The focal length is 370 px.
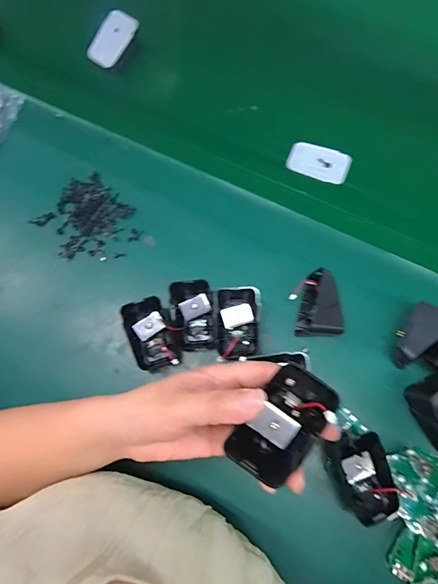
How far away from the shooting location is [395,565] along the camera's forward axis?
1.072 ft

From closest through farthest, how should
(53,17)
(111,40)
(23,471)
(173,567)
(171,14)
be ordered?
1. (173,567)
2. (23,471)
3. (111,40)
4. (53,17)
5. (171,14)

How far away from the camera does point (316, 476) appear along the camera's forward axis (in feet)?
1.177

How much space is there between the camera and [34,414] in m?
0.299

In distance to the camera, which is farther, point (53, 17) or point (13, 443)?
point (53, 17)

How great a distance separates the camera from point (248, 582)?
0.225m

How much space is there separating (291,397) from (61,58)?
4.556ft

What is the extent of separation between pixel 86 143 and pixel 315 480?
468mm

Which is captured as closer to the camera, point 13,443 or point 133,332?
point 13,443

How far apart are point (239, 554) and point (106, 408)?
0.131m

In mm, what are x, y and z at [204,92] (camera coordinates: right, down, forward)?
(-59, -821, 1525)

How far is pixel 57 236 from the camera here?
438 millimetres

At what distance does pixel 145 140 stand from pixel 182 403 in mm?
1537

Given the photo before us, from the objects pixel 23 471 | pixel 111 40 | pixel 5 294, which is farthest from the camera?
pixel 111 40

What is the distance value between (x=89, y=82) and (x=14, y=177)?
1.071 m

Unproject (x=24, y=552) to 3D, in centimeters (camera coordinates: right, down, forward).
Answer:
(-10.0, 13.4, 19.0)

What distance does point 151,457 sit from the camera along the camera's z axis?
259 mm

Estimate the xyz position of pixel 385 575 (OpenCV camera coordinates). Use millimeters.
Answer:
(147, 250, 327)

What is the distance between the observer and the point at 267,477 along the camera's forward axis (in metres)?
0.220

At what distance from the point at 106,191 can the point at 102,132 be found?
0.084 m

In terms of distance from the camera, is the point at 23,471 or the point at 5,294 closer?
the point at 23,471

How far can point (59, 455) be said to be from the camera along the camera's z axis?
0.272 m

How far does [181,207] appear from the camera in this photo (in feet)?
1.429
